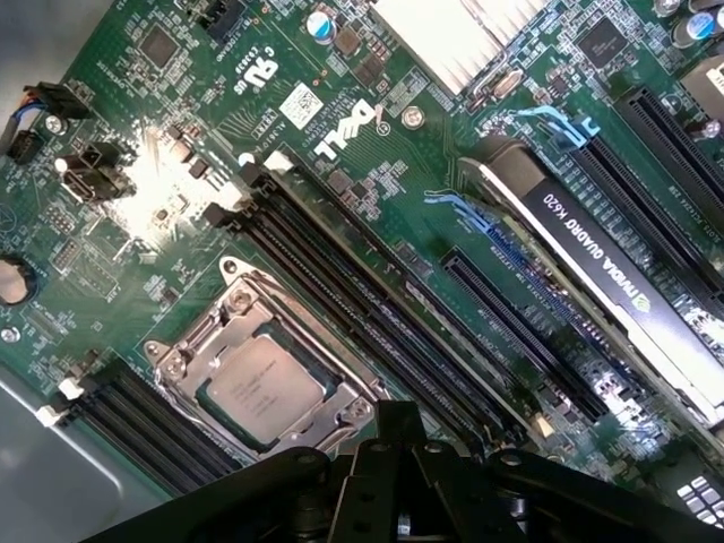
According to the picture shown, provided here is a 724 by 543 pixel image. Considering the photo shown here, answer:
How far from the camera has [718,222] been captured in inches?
6.13

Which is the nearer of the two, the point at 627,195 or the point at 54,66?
the point at 627,195

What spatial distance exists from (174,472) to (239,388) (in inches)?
2.49

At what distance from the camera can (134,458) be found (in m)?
0.213

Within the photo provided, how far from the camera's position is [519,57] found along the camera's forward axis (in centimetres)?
15.4

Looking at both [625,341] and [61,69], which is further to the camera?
[61,69]

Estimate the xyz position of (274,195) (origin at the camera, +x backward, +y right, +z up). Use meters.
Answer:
(-0.170, -0.033, 0.031)

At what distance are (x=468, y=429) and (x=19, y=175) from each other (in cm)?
21.9

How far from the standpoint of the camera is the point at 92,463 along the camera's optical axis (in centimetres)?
21.3

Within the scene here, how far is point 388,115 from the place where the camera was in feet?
0.538

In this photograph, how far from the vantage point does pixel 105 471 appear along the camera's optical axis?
214 mm

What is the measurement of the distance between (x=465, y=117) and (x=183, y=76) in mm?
107

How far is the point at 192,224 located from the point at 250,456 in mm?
109

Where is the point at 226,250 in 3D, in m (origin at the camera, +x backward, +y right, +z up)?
(-0.185, -0.056, 0.011)

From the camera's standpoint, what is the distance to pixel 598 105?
15.6 cm

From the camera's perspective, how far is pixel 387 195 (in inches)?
6.76

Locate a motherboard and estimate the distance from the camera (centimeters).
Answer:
(341, 146), 16.9 centimeters

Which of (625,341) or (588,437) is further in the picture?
(588,437)
